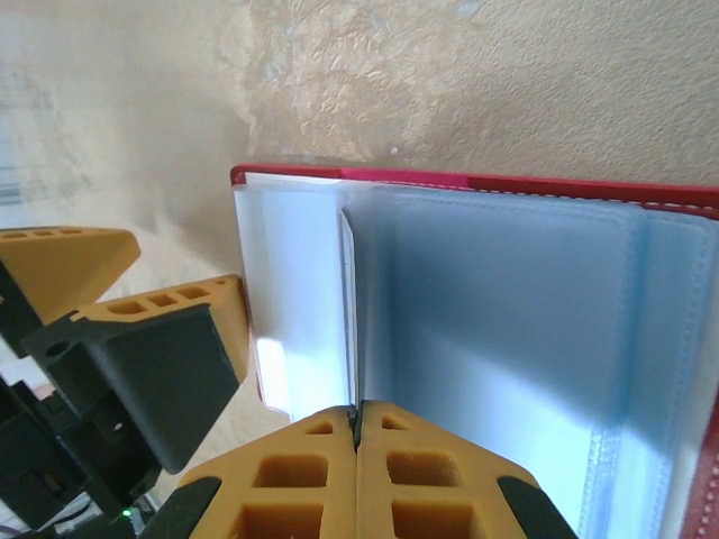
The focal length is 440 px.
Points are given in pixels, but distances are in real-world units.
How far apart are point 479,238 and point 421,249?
0.017m

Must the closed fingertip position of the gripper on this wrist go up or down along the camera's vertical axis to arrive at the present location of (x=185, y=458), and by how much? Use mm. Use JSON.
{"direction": "down", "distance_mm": 30}

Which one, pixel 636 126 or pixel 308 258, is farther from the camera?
pixel 308 258

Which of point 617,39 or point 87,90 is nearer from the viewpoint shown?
point 617,39

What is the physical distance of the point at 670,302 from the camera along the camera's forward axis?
7.6 centimetres

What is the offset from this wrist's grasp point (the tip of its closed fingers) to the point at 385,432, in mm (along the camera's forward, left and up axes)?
(-17, -4, 5)

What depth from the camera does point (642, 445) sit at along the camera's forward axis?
0.282 ft

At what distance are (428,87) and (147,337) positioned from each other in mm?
103

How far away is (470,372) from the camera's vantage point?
11.0 cm

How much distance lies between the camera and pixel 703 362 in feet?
0.246

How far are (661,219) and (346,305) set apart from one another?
3.12 inches

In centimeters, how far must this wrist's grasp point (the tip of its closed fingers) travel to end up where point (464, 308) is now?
3.7

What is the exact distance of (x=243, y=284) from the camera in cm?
17.6

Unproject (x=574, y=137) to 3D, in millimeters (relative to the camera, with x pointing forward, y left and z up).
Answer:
(88, -43, 26)

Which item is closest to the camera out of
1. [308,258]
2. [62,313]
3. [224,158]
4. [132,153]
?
[308,258]

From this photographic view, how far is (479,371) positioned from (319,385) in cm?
6.1

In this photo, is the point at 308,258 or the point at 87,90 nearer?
the point at 308,258

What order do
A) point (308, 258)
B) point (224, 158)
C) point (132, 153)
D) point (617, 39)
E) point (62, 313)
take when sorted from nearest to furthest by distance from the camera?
point (617, 39) < point (308, 258) < point (224, 158) < point (62, 313) < point (132, 153)

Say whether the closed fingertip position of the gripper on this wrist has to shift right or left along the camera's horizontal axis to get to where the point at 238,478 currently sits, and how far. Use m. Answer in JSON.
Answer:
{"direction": "left", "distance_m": 0.018}

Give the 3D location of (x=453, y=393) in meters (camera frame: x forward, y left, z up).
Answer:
(0.116, -0.025, -0.033)

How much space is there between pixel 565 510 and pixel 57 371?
0.131 m

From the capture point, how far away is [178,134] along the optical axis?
0.204 m

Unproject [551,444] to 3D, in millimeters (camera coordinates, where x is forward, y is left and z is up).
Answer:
(100, -44, -40)

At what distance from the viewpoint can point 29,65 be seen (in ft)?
1.150

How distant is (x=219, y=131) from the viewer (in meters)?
0.179

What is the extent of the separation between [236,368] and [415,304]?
75 millimetres

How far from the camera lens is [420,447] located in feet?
0.235
